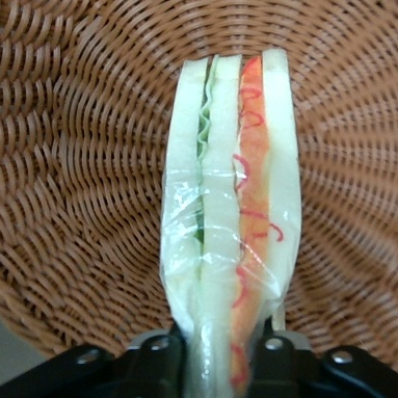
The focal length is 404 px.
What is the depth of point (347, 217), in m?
0.23
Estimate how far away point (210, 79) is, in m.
0.18
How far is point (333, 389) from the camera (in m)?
0.10
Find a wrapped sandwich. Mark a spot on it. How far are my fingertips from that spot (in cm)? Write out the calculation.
Where the fingertips would meet: pixel (229, 313), depth ≈ 16.3 cm
Wrapped sandwich: pixel (228, 240), depth ≈ 14.2 cm
Forward = object depth − fingertip depth = 14.2 − 16.3 = -2.1 cm
Right of the fingertips ≈ 0.1 cm
Down from the fingertips ≈ -3.3 cm
Distance = √(forward² + right² + down²) = √((-2.1)² + 0.1² + (-3.3)²) = 3.9 cm
